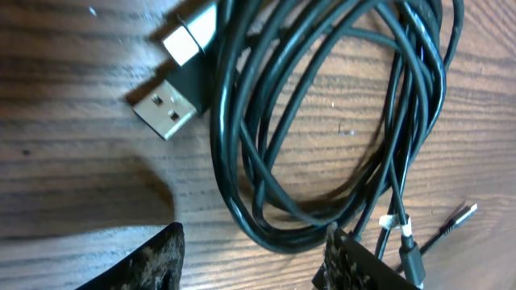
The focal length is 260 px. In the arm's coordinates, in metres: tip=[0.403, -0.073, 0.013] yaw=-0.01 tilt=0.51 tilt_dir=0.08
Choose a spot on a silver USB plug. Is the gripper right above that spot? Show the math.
Silver USB plug: pixel (165, 109)
Where the gripper would land: (247, 226)
Error right in the picture ≈ -0.023 m
Error up in the picture ≈ 0.049 m
Picture right, in the arm's axes = (cos(yaw), sin(yaw)) = (cos(-0.01), sin(-0.01)) = (1.000, -0.010)
Picture up, in the arm's axes = (-sin(yaw), cos(yaw)) = (0.010, 1.000)
Move = error right × picture right + error up × picture up = -0.023 × (1.000, -0.010) + 0.049 × (0.010, 1.000) = (-0.023, 0.049) m
New position = tip + move = (0.403, -0.073) + (-0.023, 0.049) = (0.380, -0.024) m
Distance to move = √((-0.023)² + 0.049²) = 0.054 m
Lined up (within 0.02 m)? 0.054 ≥ 0.02, so no
